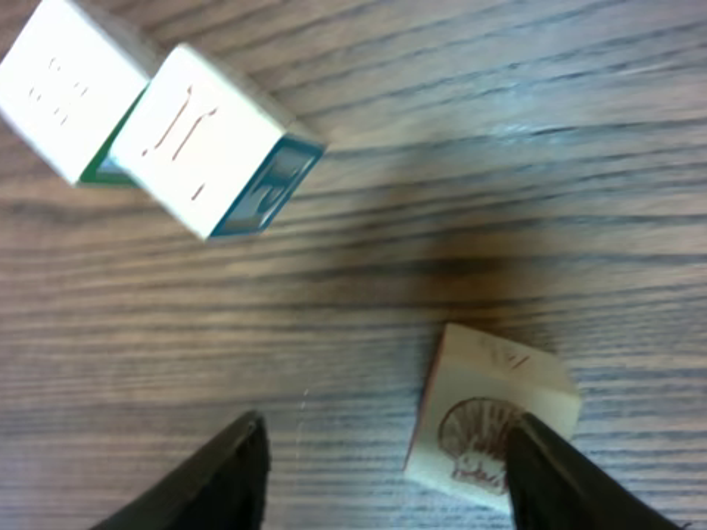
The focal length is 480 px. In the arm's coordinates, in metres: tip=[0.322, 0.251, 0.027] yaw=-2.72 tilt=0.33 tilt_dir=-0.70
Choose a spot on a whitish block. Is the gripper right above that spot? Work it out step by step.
Whitish block: pixel (77, 66)
Going straight down, the gripper lands at: (406, 371)
Error right in the picture ≈ -0.071 m
Error up in the picture ≈ 0.076 m
Picture right, in the arm's axes = (cos(yaw), sin(yaw)) = (cos(-2.72), sin(-2.72)) = (-0.912, -0.409)
Picture up, in the arm's axes = (-sin(yaw), cos(yaw)) = (0.409, -0.912)
Move = error right × picture right + error up × picture up = -0.071 × (-0.912, -0.409) + 0.076 × (0.409, -0.912) = (0.096, -0.040) m
Goal = tip + move = (0.322, 0.251) + (0.096, -0.040) = (0.418, 0.211) m
Distance to move = √(0.096² + (-0.040)²) = 0.104 m
Lined up (within 0.02 m)? 0.104 ≥ 0.02, so no
